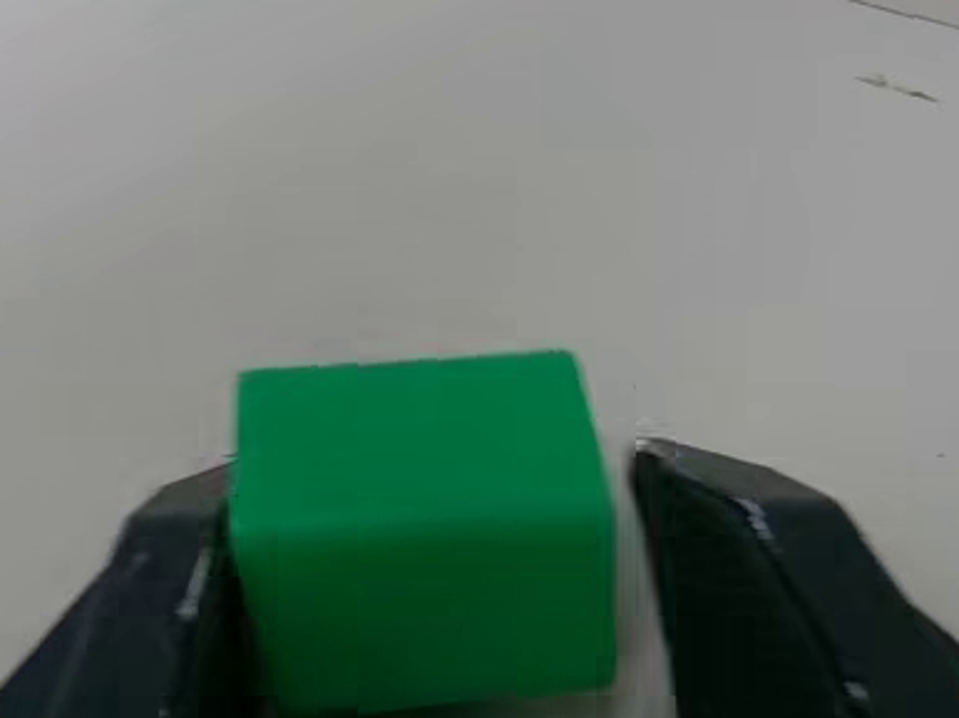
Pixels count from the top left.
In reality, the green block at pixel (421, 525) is 3 centimeters wide.
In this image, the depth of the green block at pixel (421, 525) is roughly 7 centimeters.
